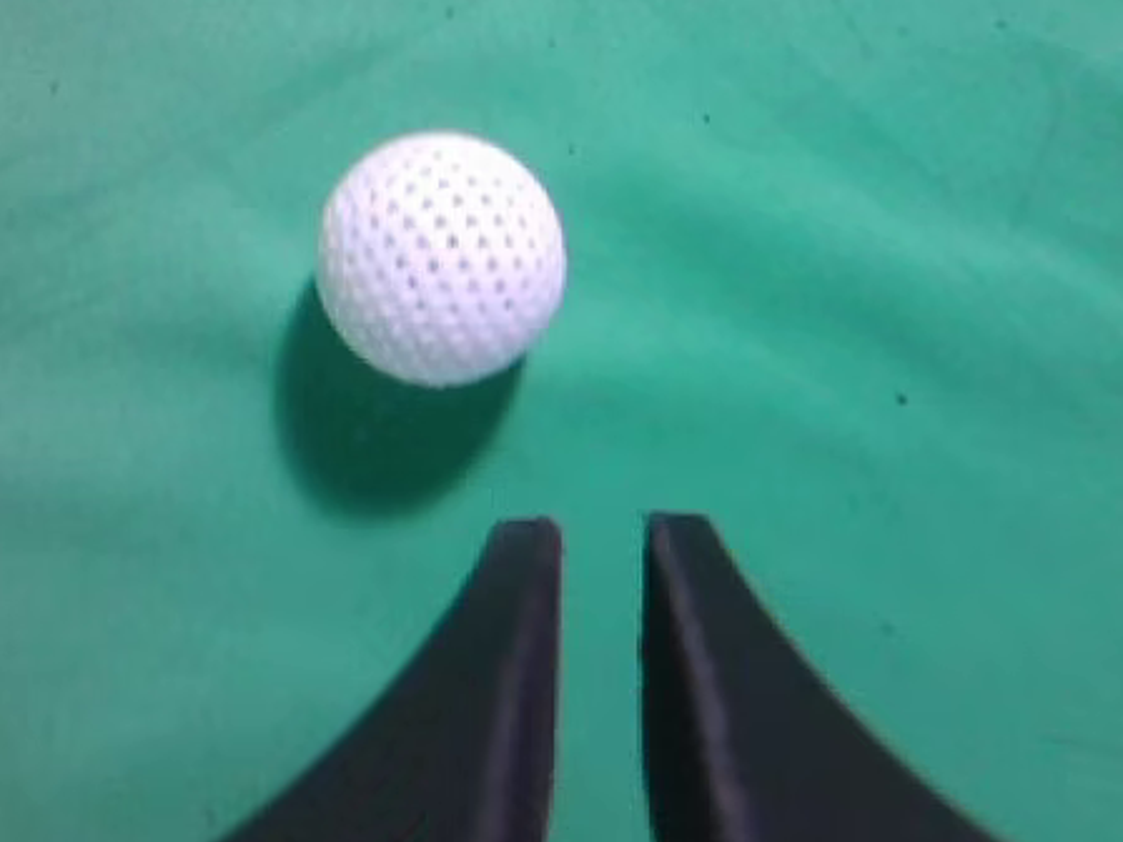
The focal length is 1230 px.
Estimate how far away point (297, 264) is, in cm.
21.8
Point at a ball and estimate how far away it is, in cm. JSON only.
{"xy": [442, 246], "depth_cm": 18.2}
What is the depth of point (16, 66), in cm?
21.4
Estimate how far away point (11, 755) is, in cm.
20.9
